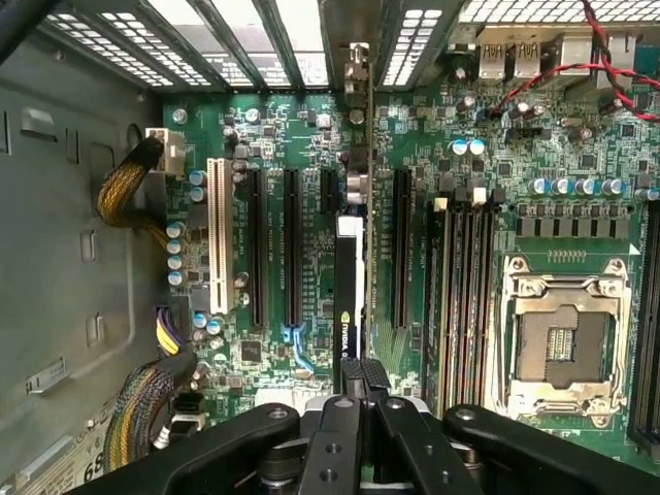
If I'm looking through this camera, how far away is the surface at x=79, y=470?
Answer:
around 6.8 in
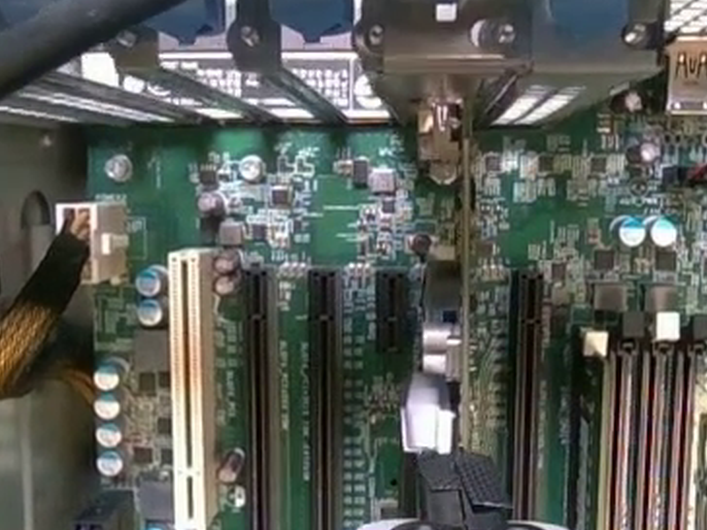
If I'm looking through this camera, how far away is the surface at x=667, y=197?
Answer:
around 8.8 in
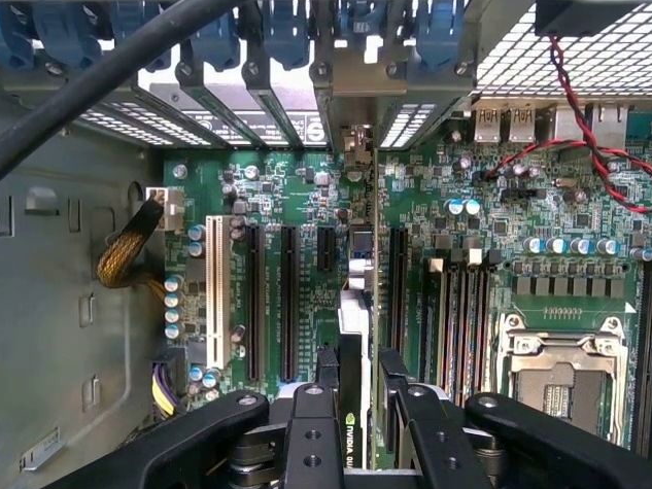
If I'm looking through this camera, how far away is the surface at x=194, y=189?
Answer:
around 9.1 in
